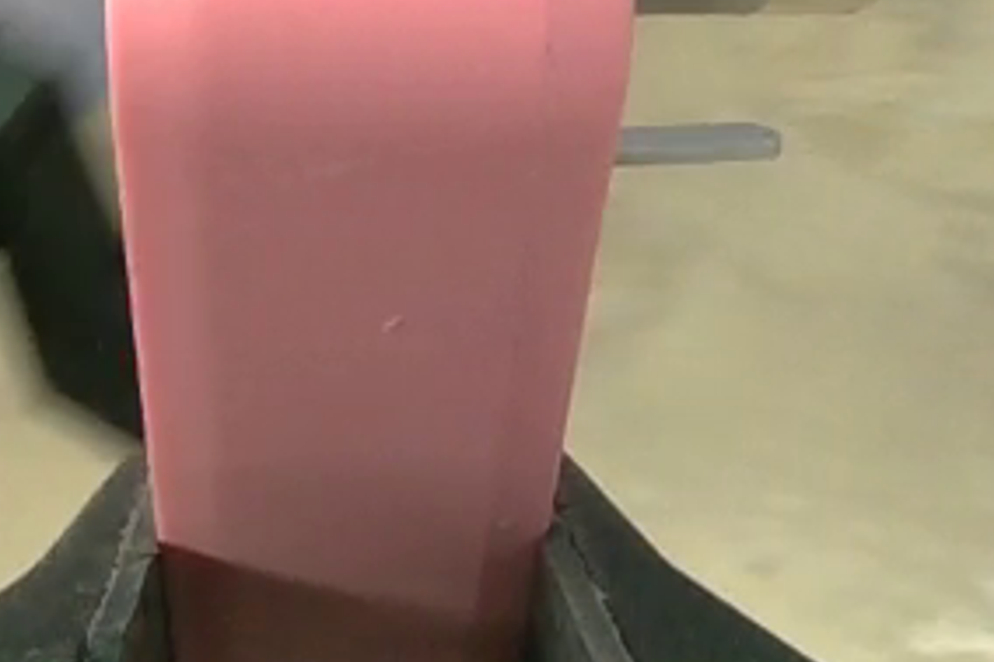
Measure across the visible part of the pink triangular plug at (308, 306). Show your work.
Real size ≈ 2.9 cm
Endpoints: (134, 306), (586, 306)
Apparent size = 586 − 134 = 452 px
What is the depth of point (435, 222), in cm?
9.2
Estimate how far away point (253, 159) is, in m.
0.089
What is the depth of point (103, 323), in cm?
26.8
